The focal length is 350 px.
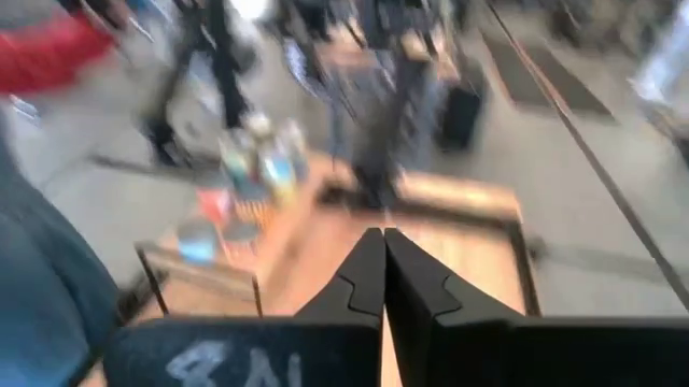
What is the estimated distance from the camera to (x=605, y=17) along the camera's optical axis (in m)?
4.996

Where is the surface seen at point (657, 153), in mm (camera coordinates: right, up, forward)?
(2920, 345, 3230)

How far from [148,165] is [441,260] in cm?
222.6

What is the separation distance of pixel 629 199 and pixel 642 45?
3.580 metres

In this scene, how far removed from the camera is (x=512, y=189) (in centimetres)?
256.5

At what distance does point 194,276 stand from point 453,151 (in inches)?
104.15

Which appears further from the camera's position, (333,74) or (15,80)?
(15,80)

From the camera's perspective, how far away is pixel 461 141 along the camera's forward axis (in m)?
2.785

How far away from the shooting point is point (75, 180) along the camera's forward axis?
7.082 ft

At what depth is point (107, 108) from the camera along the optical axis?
3.011 metres

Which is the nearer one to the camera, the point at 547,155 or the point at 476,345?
the point at 476,345

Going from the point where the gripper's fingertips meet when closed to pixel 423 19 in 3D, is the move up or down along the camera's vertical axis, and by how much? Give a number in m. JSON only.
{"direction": "up", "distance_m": 0.308}

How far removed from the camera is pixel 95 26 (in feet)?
9.913

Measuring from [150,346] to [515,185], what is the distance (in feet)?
9.447

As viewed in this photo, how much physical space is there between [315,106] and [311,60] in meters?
1.139

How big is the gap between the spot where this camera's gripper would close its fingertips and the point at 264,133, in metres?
0.655

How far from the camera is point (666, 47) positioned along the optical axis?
386.8 centimetres

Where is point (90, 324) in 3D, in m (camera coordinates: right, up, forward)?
(-0.445, -0.235, 0.603)

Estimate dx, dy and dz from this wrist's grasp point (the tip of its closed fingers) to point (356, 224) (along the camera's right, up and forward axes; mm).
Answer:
(18, -68, 783)

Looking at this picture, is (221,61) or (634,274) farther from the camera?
(634,274)

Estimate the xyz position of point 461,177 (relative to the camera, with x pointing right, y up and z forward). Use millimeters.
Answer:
(872, 92, 2628)

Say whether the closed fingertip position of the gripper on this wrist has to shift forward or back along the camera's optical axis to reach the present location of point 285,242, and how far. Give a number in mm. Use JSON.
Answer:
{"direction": "forward", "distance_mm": 511}

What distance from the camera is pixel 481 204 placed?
3.263 ft

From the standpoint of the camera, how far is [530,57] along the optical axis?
195.07 inches

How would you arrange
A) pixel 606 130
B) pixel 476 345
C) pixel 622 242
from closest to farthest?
pixel 476 345
pixel 622 242
pixel 606 130

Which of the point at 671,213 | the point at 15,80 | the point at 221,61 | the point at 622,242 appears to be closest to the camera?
the point at 221,61

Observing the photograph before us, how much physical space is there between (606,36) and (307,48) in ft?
17.244
